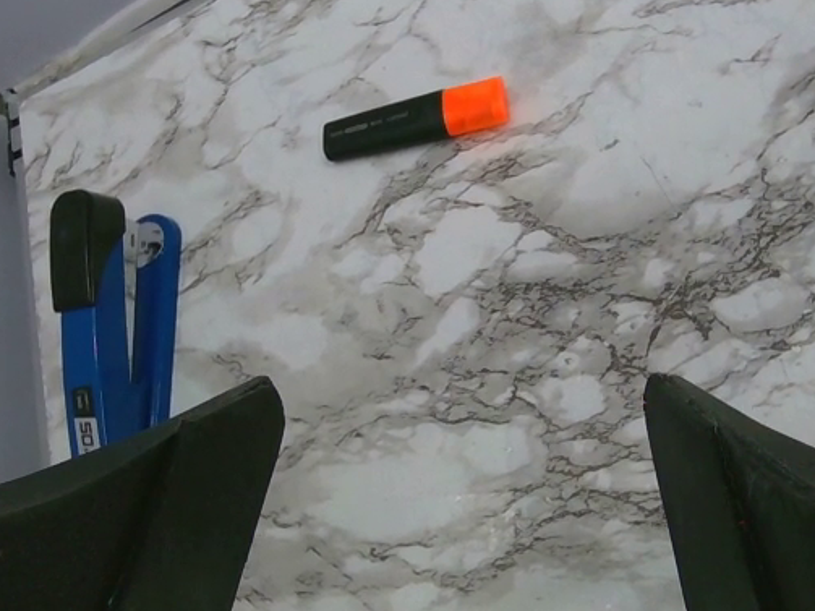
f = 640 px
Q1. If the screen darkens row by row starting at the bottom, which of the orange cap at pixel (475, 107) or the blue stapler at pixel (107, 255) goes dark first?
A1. The blue stapler

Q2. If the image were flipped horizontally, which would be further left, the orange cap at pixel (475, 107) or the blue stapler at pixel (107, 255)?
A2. The orange cap

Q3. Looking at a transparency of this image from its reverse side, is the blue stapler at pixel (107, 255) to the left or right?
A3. Right

